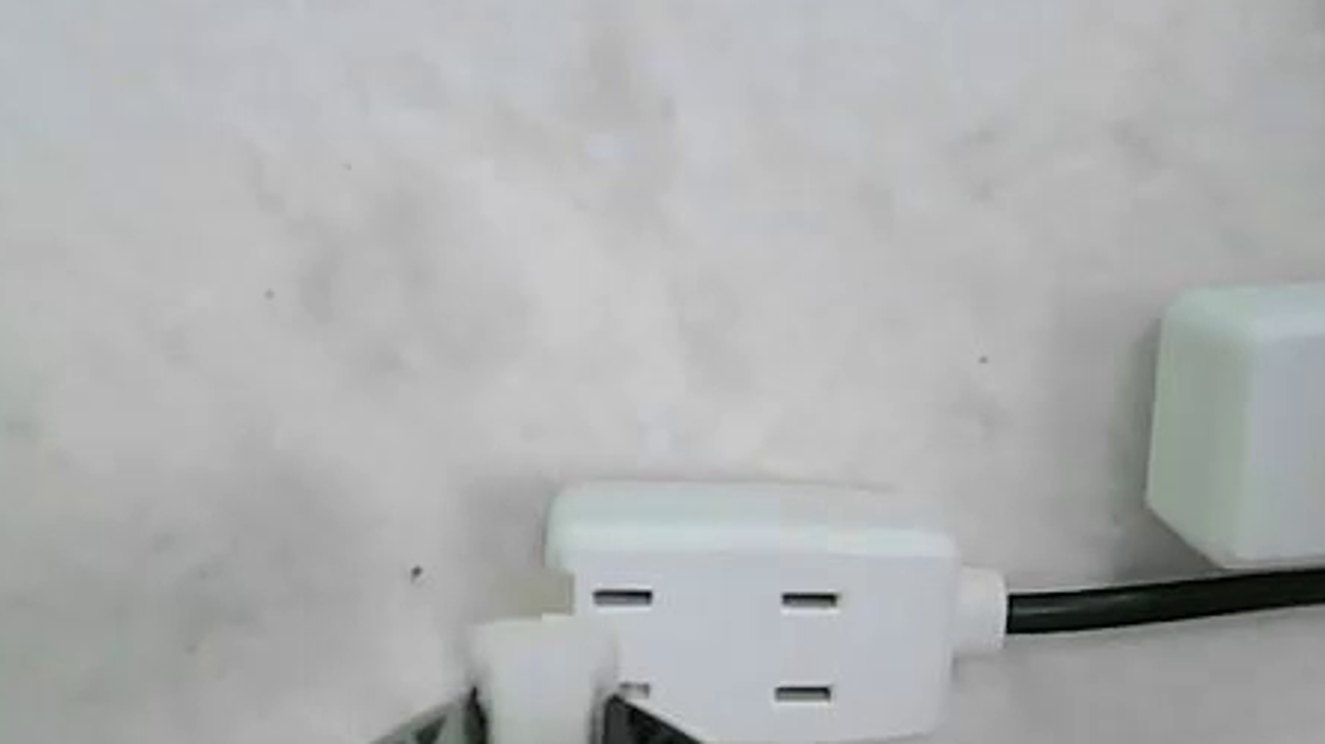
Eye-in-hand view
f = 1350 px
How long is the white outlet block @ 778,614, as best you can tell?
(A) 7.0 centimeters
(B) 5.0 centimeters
B
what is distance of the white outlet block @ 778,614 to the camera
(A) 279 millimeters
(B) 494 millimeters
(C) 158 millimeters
C
